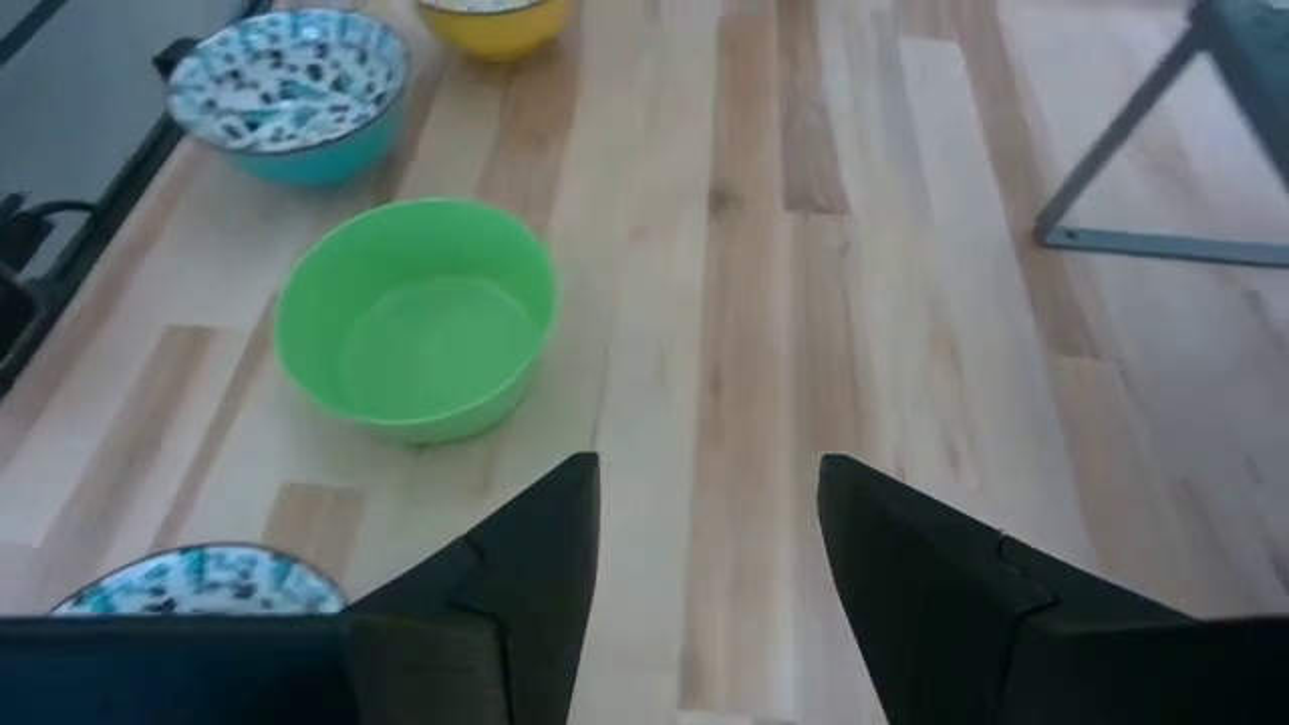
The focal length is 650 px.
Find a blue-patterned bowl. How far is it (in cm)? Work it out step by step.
Position in the image: (244, 581)
Edges: (97, 580), (333, 580)
Span in pixels = 333 - 97 = 236 px
True span ≈ 7.3 cm
Distance = focal length × true span / span in pixels = 650 × 7.3 / 236 = 20.1 cm
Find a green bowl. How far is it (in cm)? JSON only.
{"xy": [417, 295], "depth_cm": 33.0}
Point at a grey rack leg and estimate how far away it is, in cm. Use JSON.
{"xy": [1062, 238], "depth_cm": 36.8}
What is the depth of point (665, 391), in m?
0.311
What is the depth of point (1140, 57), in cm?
46.6
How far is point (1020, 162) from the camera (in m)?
0.404
